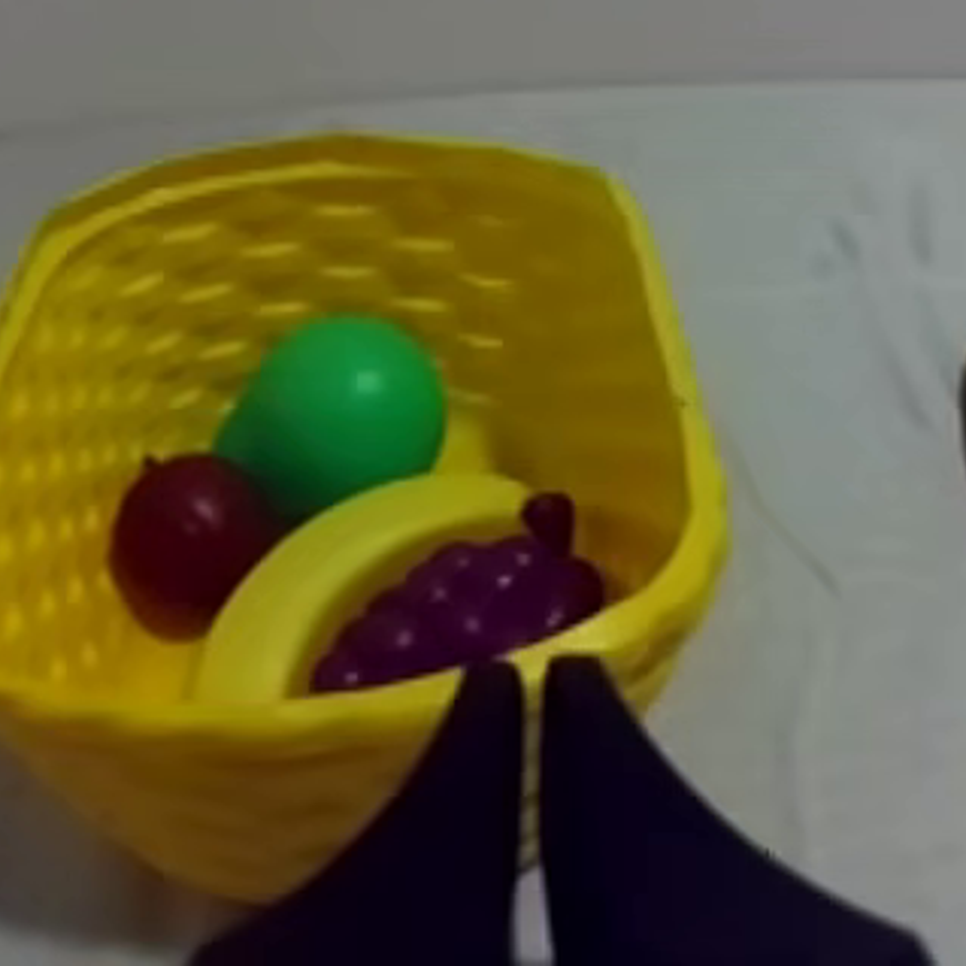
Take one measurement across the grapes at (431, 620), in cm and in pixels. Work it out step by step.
Actual size ~ 8.0 cm
Endpoints: (312, 680), (570, 552)
Apparent size = sqrt((570 - 312)**2 + (680 - 552)**2) = 288 px
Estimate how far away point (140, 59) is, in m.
0.648
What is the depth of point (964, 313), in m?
0.472
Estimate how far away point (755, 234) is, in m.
0.532
